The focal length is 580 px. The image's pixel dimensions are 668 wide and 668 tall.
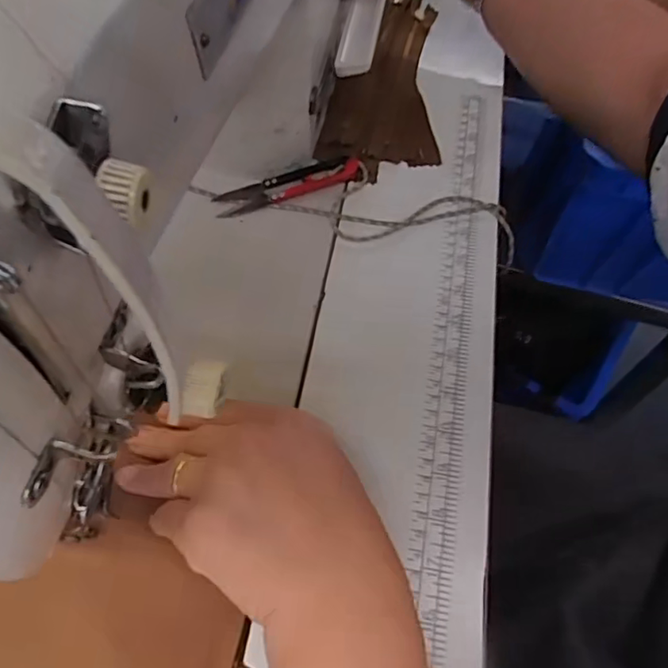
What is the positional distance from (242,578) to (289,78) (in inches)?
11.39

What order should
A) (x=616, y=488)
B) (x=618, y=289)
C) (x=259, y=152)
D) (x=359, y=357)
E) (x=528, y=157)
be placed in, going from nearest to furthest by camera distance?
(x=359, y=357), (x=259, y=152), (x=616, y=488), (x=528, y=157), (x=618, y=289)

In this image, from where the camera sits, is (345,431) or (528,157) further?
(528,157)

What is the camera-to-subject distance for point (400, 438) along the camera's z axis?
32.6 centimetres

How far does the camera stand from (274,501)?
0.761ft

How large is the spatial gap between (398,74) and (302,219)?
17.9cm

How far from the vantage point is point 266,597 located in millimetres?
215

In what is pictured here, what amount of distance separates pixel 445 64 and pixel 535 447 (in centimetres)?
42.1

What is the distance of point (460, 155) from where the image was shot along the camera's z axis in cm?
45.1

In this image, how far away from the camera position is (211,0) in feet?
0.651

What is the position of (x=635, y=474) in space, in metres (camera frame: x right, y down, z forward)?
(0.261, 0.121, 0.506)

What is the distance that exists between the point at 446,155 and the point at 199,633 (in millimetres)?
363

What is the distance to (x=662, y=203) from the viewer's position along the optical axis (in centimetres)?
37.0

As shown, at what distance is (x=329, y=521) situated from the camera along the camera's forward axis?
9.21 inches

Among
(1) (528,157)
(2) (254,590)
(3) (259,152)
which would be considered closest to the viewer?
(2) (254,590)

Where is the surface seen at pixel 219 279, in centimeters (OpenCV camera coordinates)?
(-7.4, -3.5, 37.6)

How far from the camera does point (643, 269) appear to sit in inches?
25.97

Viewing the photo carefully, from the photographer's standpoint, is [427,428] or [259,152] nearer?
[427,428]

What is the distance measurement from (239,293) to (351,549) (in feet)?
0.644

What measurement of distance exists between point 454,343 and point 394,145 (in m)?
0.173

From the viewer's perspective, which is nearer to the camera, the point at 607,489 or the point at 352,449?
the point at 352,449

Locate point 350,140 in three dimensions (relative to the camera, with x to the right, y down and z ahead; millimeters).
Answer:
(12, -145, 442)

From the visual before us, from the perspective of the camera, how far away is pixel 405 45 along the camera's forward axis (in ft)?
1.686
